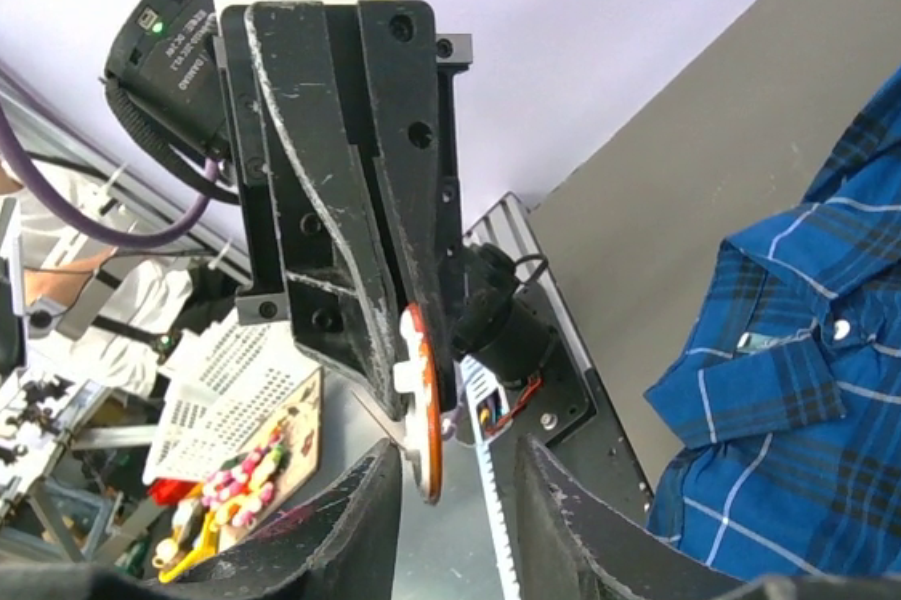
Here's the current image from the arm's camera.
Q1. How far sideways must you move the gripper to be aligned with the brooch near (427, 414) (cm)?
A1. Left 0.6 centimeters.

